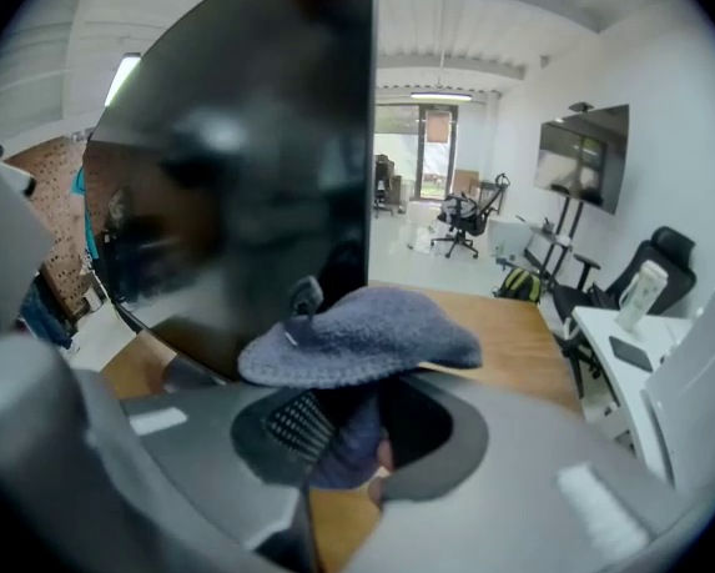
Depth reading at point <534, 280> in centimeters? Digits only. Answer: 106
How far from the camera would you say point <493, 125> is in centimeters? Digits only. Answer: 255
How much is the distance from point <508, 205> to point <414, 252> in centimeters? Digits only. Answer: 211
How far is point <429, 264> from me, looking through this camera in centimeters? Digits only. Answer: 194
